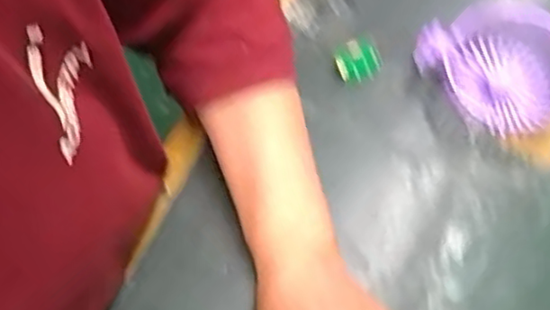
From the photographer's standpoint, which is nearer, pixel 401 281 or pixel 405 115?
pixel 401 281

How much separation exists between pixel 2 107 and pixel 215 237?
215 mm

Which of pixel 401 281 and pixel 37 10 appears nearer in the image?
pixel 37 10

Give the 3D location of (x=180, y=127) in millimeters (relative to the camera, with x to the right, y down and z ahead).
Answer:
(-69, -20, 464)

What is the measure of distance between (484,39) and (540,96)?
0.058 meters

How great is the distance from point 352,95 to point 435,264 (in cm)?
13.8

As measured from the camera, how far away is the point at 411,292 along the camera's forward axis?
1.374 ft

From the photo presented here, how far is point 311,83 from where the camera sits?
1.558 feet

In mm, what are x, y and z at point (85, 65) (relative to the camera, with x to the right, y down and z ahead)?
(-92, -43, 311)

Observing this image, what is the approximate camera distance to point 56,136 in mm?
284

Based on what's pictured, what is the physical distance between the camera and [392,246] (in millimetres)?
431

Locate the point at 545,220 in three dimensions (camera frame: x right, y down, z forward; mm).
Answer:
(187, 46, 443)

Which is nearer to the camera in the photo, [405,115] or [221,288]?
[221,288]

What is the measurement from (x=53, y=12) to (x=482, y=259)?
0.310m

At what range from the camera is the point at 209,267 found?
0.434 meters

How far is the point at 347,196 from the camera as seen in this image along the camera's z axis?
1.460 ft

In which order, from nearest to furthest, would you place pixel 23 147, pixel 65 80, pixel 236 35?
pixel 23 147
pixel 65 80
pixel 236 35

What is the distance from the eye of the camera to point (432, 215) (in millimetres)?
442

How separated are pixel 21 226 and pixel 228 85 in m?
0.175

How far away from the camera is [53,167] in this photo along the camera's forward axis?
0.935 ft

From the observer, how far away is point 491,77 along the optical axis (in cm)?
47.2

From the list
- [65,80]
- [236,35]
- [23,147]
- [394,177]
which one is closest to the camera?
[23,147]

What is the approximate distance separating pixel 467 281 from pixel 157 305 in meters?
0.209
